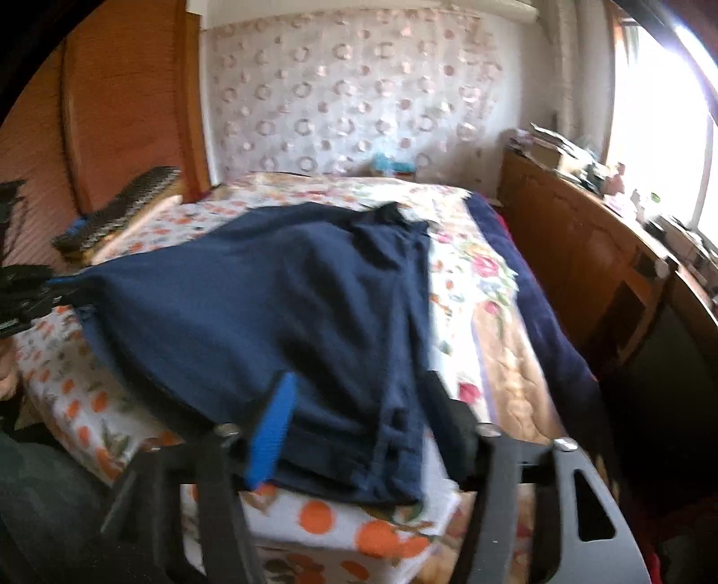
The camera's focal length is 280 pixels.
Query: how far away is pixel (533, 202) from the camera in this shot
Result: 1.48 m
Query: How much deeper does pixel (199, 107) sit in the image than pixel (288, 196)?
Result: 0.26 m
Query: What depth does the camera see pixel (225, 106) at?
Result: 1.71 m
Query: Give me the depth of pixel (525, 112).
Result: 1.54 m
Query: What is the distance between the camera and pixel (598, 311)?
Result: 0.97 m
